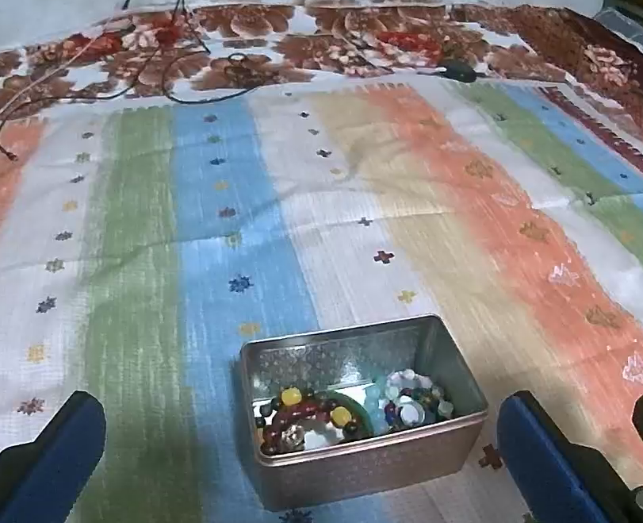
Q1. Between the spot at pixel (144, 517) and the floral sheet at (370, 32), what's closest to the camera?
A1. the spot at pixel (144, 517)

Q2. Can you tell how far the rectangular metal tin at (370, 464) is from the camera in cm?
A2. 26.8 centimetres

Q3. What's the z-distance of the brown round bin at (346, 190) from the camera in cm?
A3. not in view

